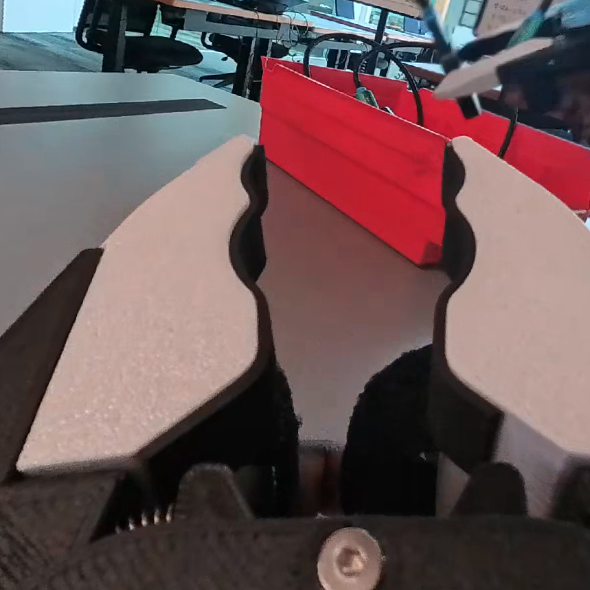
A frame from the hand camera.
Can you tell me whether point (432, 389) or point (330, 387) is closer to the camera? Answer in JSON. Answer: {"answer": "point (432, 389)"}
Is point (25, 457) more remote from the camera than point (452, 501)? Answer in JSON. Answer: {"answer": false}
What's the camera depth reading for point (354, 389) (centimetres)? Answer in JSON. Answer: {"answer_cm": 28.0}
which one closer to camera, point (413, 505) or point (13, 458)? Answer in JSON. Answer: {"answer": "point (13, 458)"}
